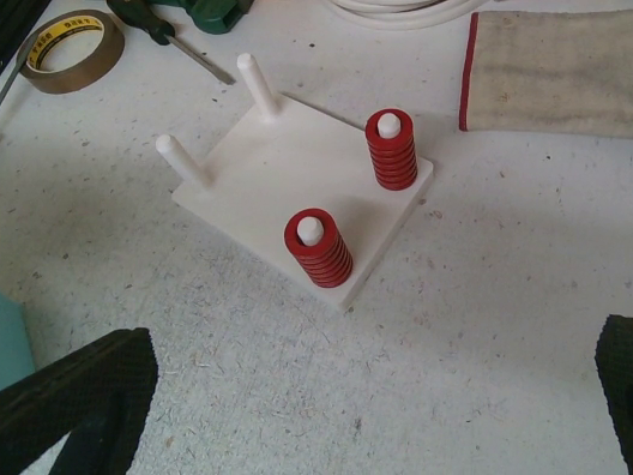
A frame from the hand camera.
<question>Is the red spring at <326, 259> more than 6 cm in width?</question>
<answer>No.</answer>
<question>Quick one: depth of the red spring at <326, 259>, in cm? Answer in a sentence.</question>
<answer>The image puts the red spring at <326, 259> at a depth of 26.1 cm.</answer>
